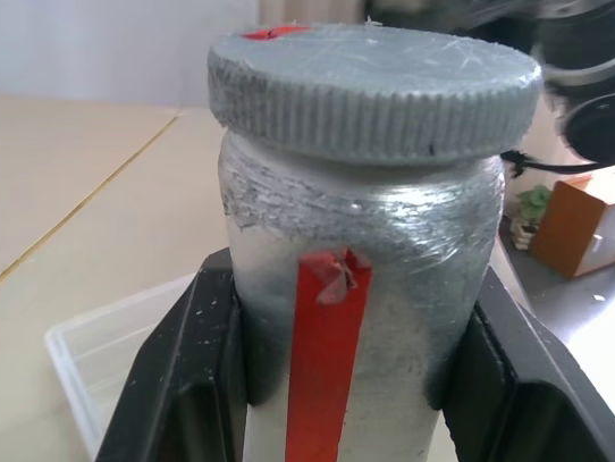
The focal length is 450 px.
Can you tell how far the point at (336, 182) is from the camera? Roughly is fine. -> About 6 cm
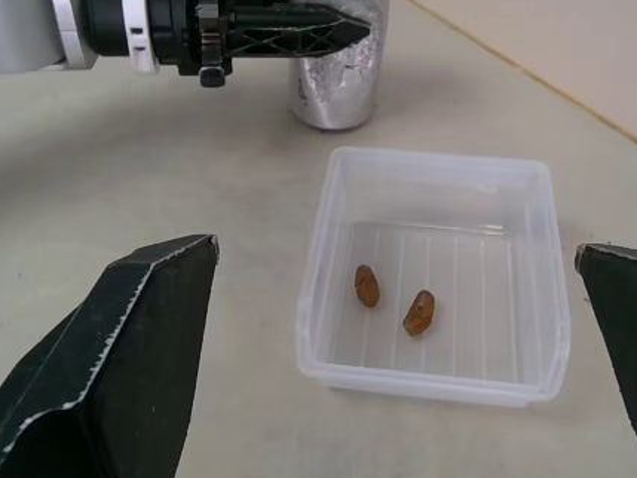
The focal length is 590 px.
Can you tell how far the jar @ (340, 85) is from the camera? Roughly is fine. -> About 31 cm
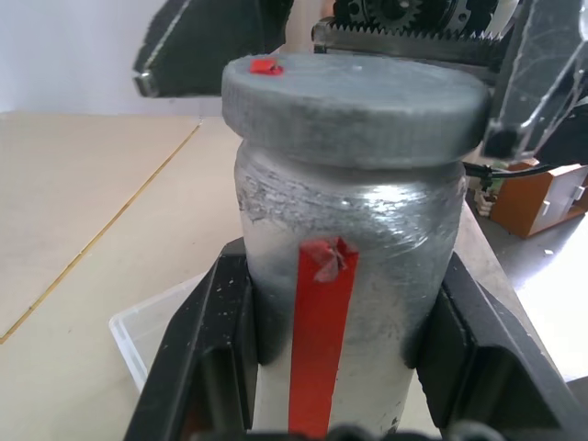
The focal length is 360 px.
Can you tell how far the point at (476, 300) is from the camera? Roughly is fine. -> About 7 cm
